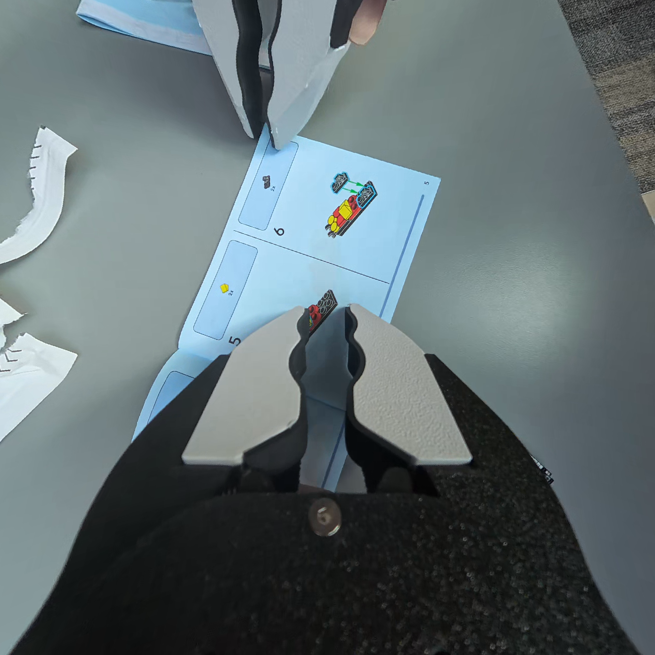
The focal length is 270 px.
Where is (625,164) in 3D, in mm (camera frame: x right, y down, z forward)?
(158, -87, 146)

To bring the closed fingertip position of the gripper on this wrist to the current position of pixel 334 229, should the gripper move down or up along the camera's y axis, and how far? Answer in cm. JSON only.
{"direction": "up", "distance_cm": 4.5}

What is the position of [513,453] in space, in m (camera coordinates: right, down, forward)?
(0.043, 0.029, 0.064)

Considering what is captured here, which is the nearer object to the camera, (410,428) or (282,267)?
(410,428)

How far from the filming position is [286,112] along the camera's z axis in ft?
0.42

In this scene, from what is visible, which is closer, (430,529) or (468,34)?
(430,529)

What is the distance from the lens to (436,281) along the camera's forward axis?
0.482ft

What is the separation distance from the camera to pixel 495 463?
62 mm

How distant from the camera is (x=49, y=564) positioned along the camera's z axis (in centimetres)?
14.4

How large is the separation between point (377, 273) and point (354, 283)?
14 mm

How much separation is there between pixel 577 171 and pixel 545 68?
6.2 centimetres

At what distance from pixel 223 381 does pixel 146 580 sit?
4.6 cm

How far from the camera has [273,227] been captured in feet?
0.50

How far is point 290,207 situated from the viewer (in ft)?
0.50

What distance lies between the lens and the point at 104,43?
166 mm

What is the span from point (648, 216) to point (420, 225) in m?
0.12

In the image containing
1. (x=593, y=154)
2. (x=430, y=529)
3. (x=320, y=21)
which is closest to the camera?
(x=430, y=529)

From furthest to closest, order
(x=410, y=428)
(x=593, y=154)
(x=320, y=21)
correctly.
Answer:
(x=593, y=154), (x=320, y=21), (x=410, y=428)

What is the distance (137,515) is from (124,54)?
24.4 cm

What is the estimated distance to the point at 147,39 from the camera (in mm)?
164

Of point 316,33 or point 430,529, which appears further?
point 316,33

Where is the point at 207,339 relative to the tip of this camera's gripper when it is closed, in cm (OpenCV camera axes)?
(-6.5, 1.6, 0.5)

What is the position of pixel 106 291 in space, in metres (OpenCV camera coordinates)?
(-0.124, -0.020, 0.154)

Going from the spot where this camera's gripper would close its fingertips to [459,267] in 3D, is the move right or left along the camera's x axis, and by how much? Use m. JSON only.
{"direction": "right", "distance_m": 0.071}

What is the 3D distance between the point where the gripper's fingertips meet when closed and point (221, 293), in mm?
59

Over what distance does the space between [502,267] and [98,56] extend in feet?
0.87

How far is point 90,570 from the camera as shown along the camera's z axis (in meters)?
0.05
